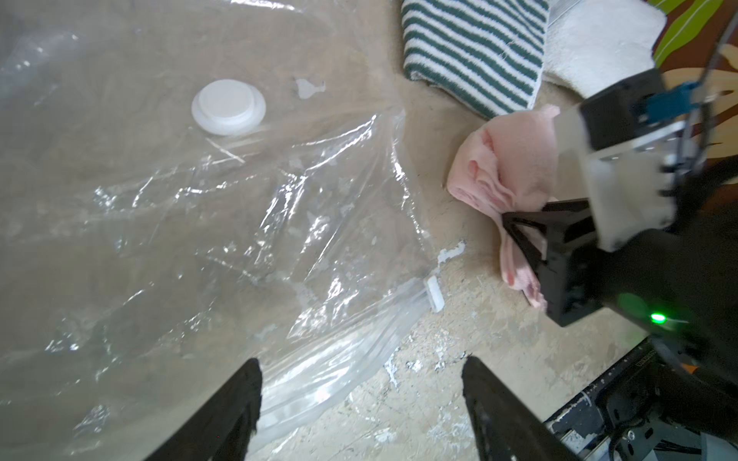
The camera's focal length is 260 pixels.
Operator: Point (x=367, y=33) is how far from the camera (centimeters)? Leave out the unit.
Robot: 29.1
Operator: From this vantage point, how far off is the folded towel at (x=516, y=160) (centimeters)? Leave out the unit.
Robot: 23.9
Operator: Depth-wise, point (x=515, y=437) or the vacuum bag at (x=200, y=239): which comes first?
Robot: point (x=515, y=437)
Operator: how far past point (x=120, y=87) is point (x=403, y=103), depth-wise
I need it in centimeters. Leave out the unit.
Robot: 7.9
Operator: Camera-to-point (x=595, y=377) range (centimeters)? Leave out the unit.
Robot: 29.7
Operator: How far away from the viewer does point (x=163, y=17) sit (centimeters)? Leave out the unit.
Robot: 22.9
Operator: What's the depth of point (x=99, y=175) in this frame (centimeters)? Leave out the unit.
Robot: 19.4
